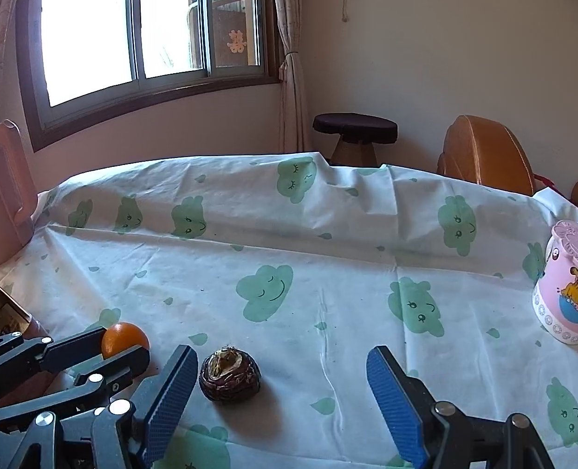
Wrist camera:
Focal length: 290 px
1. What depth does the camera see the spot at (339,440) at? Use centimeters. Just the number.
12.2
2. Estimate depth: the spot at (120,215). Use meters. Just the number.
0.320
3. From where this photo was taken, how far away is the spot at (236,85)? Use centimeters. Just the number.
168.6
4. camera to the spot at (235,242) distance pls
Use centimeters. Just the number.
28.5
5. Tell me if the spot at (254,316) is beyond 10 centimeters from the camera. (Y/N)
Y
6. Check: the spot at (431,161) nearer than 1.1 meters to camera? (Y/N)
N
